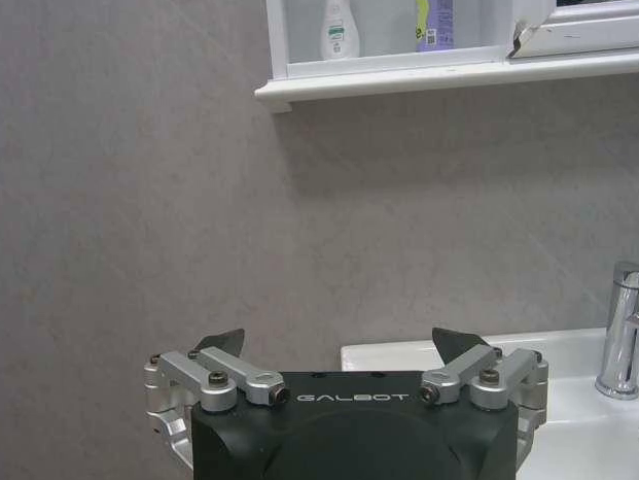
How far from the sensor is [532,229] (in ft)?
2.15

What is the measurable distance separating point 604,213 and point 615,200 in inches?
1.02

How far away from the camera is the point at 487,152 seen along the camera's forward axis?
0.63m

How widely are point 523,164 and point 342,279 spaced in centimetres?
34.0

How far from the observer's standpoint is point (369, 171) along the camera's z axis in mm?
646

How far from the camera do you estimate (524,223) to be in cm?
65.3

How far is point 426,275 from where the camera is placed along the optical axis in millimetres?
678

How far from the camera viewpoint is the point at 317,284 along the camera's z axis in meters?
0.69

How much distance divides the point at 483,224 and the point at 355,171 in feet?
0.73

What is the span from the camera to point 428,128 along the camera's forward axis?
627mm

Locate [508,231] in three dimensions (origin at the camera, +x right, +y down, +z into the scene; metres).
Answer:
(0.307, -0.014, 0.657)

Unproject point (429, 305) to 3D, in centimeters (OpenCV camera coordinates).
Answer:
(18.7, 11.1, 68.9)

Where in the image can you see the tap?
(626,332)

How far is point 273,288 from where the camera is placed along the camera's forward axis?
0.69 meters

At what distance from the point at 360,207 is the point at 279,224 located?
135mm
